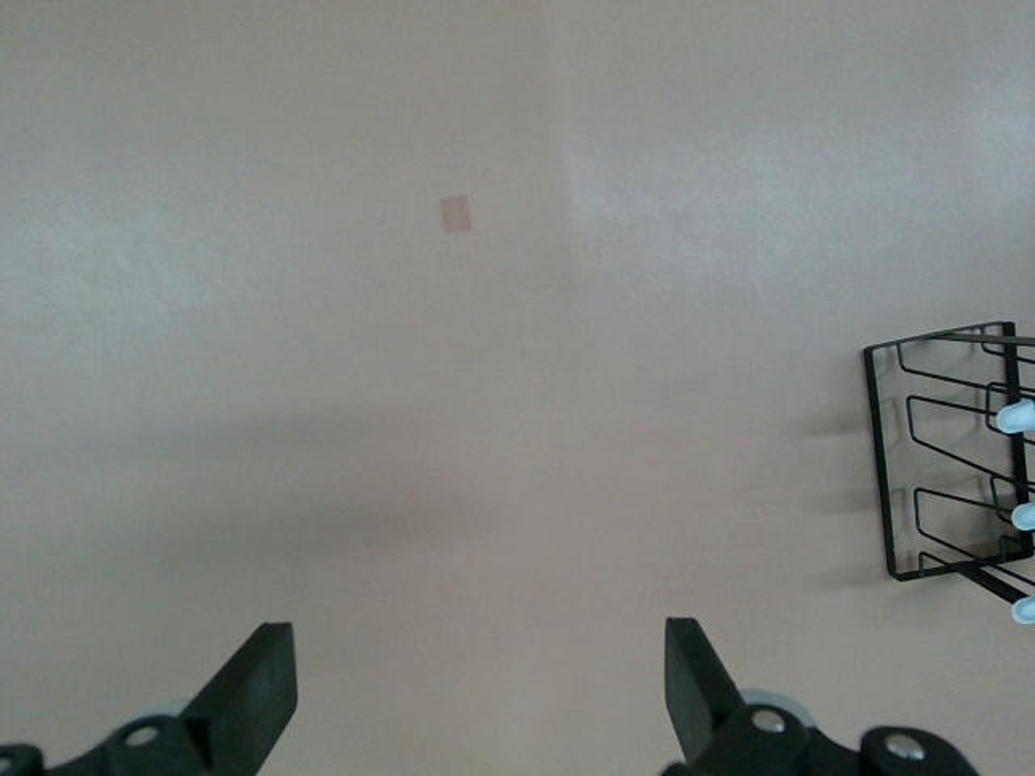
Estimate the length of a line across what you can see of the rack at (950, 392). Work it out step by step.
Actual size ≈ 22.8 cm
Edges: (949, 330), (949, 573)
Apparent size = 573 - 330 = 243 px
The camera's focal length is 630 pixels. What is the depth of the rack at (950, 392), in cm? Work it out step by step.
Depth = focal length × actual size / apparent size = 630 × 22.8 / 243 = 59.1 cm
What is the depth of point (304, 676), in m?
0.602
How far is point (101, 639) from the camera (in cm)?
59.5
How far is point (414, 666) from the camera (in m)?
0.602
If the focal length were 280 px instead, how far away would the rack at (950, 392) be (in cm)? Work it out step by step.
Depth = focal length × actual size / apparent size = 280 × 22.8 / 243 = 26.3 cm
